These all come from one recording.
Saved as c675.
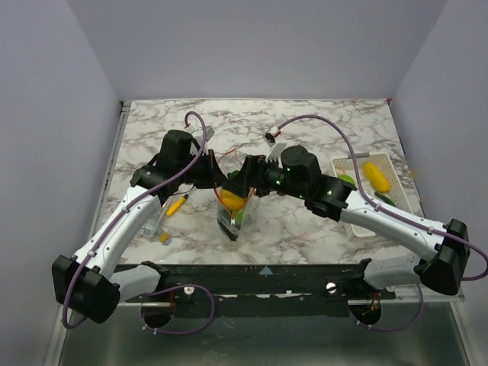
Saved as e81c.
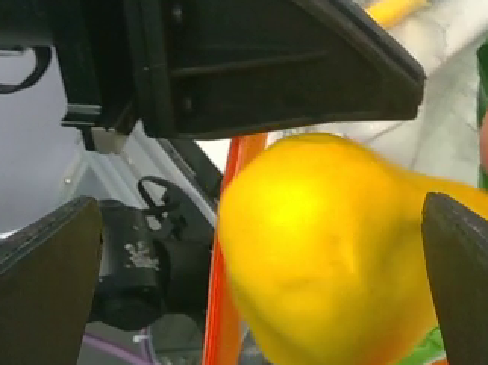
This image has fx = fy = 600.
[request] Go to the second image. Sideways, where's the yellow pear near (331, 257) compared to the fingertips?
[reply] Right 1.8 centimeters.
